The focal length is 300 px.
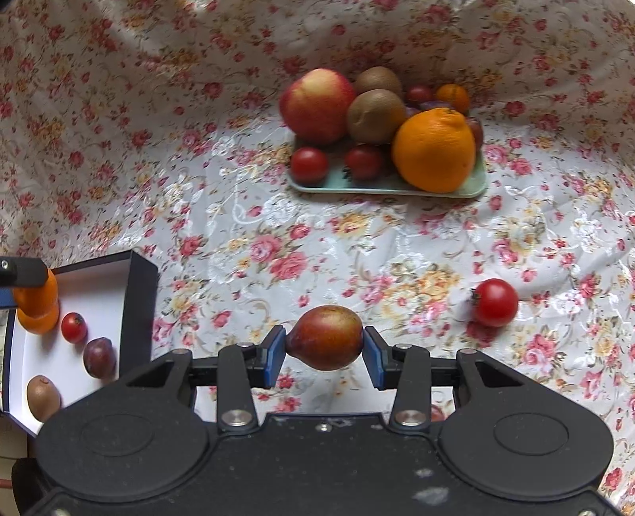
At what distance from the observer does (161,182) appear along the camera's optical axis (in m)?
0.321

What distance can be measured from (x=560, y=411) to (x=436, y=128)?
19.5 cm

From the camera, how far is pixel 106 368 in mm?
206

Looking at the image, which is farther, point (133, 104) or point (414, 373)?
point (133, 104)

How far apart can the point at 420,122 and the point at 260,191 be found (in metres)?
0.161

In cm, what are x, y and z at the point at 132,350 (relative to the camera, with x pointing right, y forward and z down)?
(-16.0, 19.9, 7.5)

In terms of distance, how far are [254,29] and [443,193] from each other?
0.916 ft

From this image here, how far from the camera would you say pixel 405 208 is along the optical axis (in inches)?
9.45

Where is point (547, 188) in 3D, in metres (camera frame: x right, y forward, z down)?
(0.213, 0.221, -0.070)

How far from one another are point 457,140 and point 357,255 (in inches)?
4.61

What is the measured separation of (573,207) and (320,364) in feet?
0.904

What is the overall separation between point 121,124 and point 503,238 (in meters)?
0.464

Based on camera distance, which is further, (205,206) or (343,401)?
(205,206)

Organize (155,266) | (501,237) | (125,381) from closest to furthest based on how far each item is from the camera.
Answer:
(125,381), (501,237), (155,266)

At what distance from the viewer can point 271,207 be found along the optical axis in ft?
0.873

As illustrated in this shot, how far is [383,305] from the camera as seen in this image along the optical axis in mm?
210

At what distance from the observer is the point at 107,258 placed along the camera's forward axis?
230 mm

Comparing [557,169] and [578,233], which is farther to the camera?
[557,169]

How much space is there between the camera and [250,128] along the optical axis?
1.069 feet

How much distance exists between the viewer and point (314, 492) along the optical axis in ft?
0.124

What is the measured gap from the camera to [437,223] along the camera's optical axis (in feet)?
0.749

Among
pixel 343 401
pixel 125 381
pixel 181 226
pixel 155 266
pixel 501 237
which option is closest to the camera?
pixel 125 381

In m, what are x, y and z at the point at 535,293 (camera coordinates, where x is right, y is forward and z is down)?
(0.163, 0.187, 0.026)
